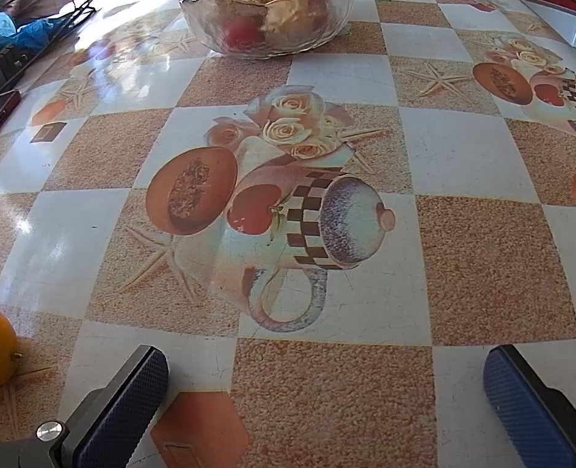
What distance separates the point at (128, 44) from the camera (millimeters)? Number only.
280
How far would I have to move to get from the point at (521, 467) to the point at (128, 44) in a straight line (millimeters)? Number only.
376
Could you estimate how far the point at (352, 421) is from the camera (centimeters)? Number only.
9.9
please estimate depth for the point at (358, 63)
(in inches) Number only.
8.7
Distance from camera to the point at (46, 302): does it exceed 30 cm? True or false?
False.
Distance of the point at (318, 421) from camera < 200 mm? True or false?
True.
